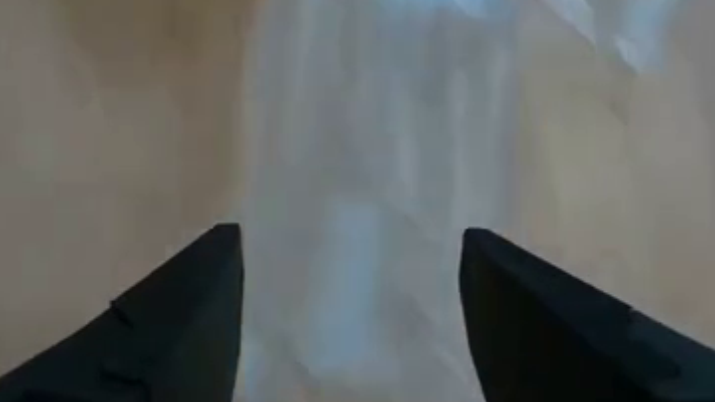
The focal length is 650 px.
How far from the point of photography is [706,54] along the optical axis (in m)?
0.298

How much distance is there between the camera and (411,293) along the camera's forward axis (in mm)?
205

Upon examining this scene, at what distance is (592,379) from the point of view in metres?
0.071

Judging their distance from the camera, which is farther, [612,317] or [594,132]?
[594,132]

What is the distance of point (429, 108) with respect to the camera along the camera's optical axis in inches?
8.80

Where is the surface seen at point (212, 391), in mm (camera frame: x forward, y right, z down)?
(84, -19, 24)

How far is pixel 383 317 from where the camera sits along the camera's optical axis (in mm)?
199

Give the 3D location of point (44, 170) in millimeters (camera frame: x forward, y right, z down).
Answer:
(163, -83, -8)

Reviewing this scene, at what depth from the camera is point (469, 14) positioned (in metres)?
0.242

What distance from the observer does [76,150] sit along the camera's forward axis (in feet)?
0.551

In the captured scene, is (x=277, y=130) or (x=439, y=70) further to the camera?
(x=439, y=70)

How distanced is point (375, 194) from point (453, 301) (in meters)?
0.041

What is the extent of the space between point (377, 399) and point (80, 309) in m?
0.087

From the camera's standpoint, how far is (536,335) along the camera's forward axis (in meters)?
0.082

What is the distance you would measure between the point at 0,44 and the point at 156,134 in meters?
0.049

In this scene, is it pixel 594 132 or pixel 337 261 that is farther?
pixel 594 132

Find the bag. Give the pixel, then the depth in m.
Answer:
(439,42), 0.233 m

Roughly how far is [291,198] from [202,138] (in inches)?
1.26
